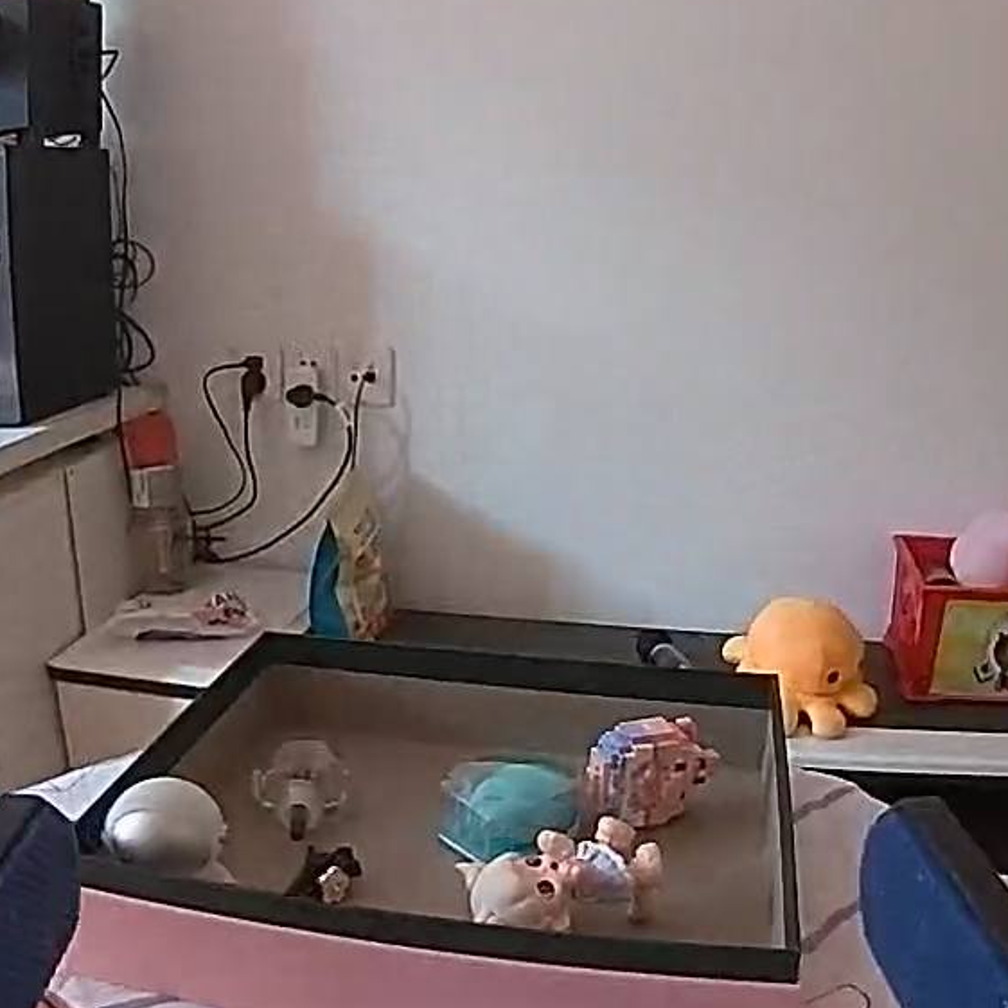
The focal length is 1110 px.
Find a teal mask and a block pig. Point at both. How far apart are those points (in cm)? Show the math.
Teal mask: pixel (507, 802), depth ~ 48.4 cm
Block pig: pixel (651, 771), depth ~ 49.9 cm
Offset in the image plane ~ 6.8 cm
Depth offset = 49.9 - 48.4 = 1.5 cm
Total distance = sqrt(offset in the image plane**2 + depth offset**2) = sqrt(6.8**2 + 1.5**2) = 7.0 cm
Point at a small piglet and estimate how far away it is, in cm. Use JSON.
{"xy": [566, 879], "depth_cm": 40.6}
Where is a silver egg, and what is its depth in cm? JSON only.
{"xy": [162, 825], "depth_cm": 40.8}
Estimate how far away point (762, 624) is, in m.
1.313
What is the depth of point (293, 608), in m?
1.523
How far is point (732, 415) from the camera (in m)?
1.511
